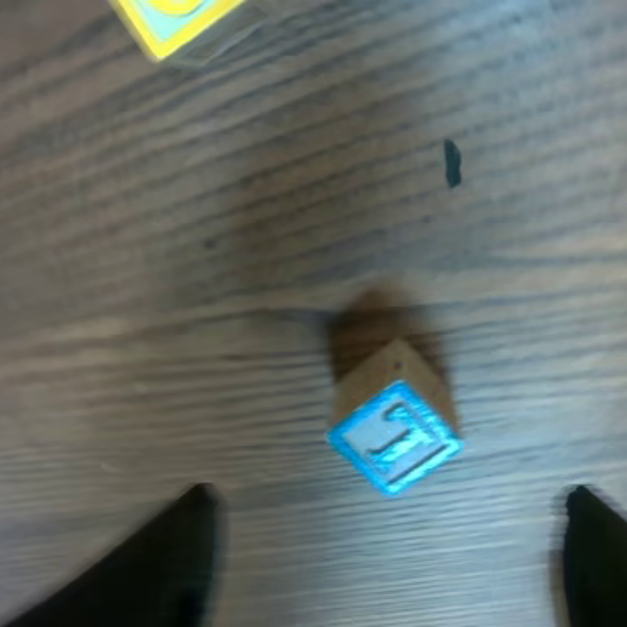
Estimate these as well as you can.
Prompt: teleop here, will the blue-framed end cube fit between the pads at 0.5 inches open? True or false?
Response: false

